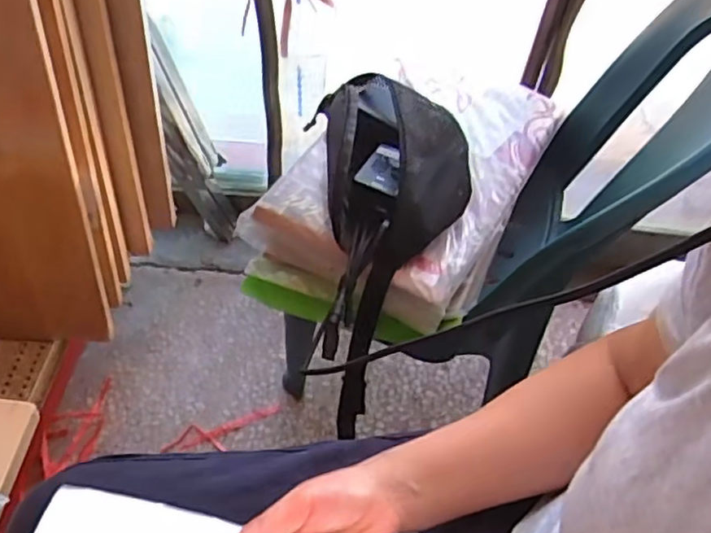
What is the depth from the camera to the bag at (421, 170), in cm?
72.2
